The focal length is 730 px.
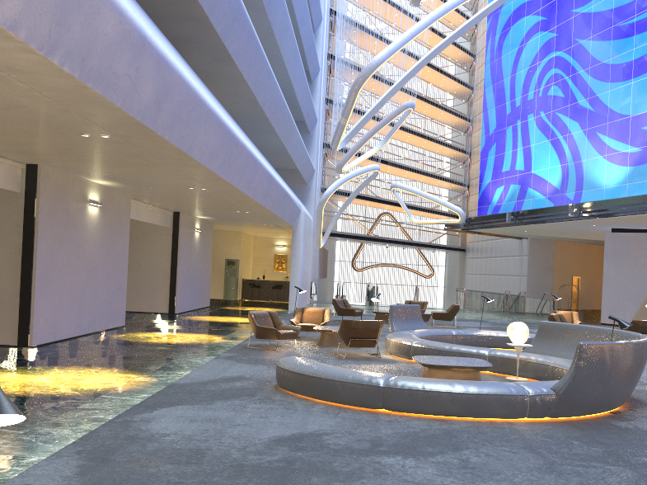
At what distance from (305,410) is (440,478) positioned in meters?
3.02

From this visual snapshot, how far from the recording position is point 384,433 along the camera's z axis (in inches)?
303

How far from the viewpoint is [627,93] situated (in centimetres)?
2751

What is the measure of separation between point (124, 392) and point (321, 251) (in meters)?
36.5

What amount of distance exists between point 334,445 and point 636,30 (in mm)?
25354

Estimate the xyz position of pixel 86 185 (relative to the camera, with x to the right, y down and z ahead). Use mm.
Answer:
(-5175, -1228, 16360)

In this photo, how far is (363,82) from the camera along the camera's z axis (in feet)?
71.8

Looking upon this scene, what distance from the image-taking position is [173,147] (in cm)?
1123

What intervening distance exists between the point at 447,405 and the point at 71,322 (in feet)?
32.6

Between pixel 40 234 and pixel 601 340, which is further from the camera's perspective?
pixel 40 234

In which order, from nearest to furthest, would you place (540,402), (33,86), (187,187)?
(33,86)
(540,402)
(187,187)

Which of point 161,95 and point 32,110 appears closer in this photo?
point 32,110

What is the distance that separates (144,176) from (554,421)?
32.1 feet

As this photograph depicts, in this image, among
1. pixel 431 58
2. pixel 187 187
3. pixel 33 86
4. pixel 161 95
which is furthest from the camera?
pixel 431 58

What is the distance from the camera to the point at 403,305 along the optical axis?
56.1 ft

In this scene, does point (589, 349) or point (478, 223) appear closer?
point (589, 349)

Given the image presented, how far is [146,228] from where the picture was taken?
81.7 feet

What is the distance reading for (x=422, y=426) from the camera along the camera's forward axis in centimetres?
810

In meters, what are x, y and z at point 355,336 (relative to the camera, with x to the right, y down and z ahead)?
(0.64, 1.88, 14.43)

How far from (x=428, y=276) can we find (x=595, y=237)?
78.2 feet

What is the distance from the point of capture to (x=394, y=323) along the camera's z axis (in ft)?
54.4

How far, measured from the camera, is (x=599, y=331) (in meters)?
11.8

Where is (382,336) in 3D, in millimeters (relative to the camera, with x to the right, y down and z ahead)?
(1587, 2537, 19665)
